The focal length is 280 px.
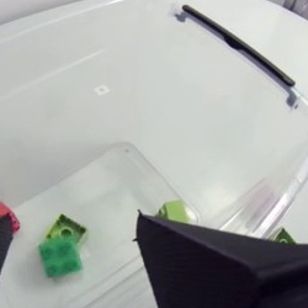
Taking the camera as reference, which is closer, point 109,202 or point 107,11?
point 107,11

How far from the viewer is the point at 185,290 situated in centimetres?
7.3

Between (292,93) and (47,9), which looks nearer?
(292,93)

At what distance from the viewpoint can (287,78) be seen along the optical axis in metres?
0.175

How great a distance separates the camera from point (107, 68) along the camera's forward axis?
23.4 cm

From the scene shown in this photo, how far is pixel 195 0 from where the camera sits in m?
0.612

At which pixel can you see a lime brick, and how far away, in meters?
(69, 229), 0.247 meters

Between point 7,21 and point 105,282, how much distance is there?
1.669 feet

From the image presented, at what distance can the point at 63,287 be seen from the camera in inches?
9.26

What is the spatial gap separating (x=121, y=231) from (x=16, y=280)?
117 millimetres

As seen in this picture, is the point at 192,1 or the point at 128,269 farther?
the point at 192,1

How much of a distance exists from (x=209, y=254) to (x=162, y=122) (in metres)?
0.315

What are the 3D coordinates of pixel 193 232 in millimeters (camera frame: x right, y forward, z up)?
(12, 77, -22)

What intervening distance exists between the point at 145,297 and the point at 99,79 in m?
0.210

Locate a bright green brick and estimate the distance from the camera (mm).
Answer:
(58,256), 231 mm

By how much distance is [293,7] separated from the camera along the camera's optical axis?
0.754 meters

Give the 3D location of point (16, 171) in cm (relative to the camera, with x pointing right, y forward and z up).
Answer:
(-12.4, 23.2, -1.7)

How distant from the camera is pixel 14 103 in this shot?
0.185 m

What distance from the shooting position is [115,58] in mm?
233
